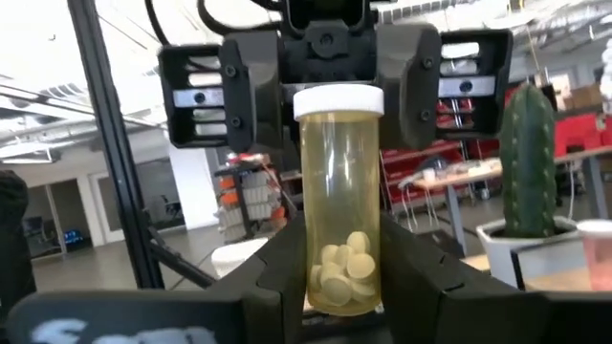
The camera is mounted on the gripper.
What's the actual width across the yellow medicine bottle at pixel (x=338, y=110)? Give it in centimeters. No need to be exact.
approx. 2cm
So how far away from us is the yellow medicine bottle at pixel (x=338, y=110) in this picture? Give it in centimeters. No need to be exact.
approx. 9cm
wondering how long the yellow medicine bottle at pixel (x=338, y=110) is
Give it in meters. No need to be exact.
approx. 0.07m
